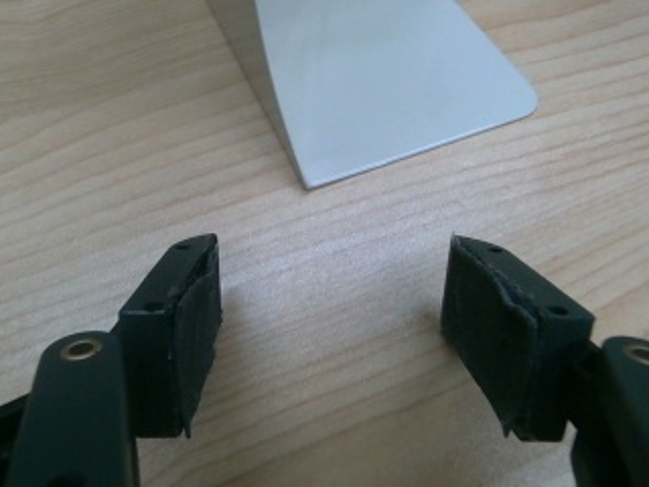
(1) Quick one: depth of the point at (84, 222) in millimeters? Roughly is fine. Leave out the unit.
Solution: 118
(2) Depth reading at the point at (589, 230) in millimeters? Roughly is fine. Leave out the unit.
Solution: 128
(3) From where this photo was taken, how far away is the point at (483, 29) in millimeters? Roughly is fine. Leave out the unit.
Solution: 165
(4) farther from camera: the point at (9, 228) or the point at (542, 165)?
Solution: point at (542, 165)
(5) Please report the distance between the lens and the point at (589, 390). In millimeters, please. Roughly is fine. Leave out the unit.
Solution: 66
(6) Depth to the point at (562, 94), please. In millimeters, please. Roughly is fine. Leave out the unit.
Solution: 151
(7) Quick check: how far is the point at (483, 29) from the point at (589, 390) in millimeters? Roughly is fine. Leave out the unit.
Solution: 141
